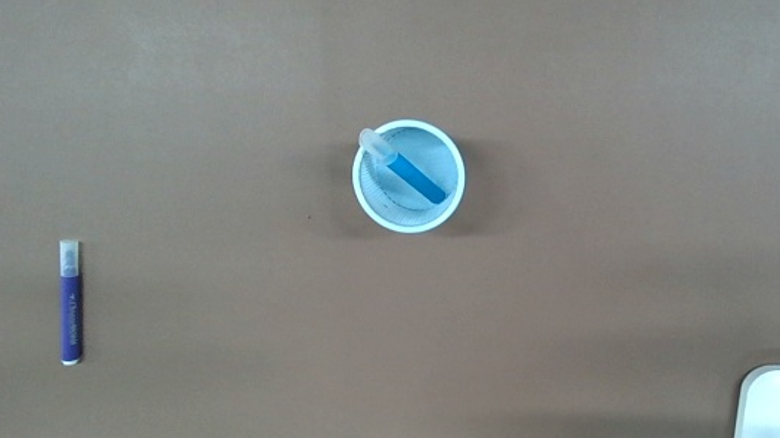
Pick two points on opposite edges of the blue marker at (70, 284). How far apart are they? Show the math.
Physical size ≈ 13.1 cm
Opposite edges: (70, 240), (72, 364)
Size in the image = √((72 − 70)² + (364 − 240)²) = 124 px
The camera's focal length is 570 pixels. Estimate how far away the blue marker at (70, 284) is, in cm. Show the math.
Depth = focal length × physical size / size in the image = 570 × 13.1 / 124 = 60.2 cm
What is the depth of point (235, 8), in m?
0.52
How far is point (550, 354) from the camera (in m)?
0.60
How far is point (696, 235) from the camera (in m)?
0.57
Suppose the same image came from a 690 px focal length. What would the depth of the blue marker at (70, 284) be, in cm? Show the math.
Depth = focal length × physical size / size in the image = 690 × 13.1 / 124 = 72.9 cm
